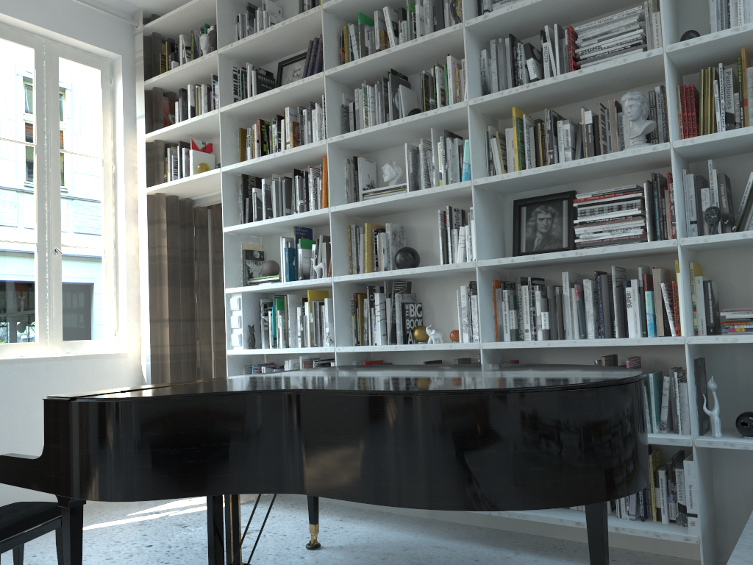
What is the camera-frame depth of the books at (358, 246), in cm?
356.5
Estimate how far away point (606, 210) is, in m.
2.77
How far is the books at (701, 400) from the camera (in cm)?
251.7
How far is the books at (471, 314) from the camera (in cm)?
315.6
